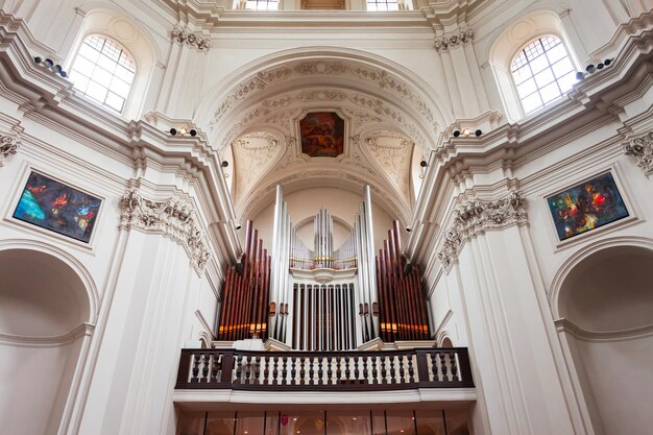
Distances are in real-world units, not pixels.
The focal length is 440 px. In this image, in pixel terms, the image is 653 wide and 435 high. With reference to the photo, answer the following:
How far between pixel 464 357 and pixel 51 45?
1074cm

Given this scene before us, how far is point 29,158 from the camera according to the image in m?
8.12

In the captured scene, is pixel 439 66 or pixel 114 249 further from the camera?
pixel 439 66

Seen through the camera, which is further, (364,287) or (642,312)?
(364,287)

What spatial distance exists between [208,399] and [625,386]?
298 inches

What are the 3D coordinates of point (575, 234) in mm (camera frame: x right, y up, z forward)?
(4779, -321, 8398)

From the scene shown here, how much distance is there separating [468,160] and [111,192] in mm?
7872

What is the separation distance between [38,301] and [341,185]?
12.2m

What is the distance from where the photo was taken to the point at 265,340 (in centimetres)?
1273

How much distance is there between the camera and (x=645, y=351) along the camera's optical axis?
25.6 feet

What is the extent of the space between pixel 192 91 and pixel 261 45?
261 cm

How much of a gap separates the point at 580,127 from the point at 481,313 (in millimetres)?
4334

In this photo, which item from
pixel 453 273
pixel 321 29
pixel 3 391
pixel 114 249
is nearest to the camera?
pixel 3 391

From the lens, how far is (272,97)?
13.5m

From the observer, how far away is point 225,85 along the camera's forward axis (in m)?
12.0

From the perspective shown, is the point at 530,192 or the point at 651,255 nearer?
the point at 651,255

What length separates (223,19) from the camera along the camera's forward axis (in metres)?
13.0

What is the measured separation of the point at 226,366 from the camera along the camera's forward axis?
8820mm

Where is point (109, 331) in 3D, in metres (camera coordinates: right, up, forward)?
(-3.90, -2.04, 7.85)

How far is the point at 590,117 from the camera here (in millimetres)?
8797

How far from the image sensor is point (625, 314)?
27.0 feet

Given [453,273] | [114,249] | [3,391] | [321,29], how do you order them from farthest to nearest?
1. [321,29]
2. [453,273]
3. [114,249]
4. [3,391]

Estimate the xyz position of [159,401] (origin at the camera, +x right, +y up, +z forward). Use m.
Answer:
(-3.08, -3.38, 8.05)
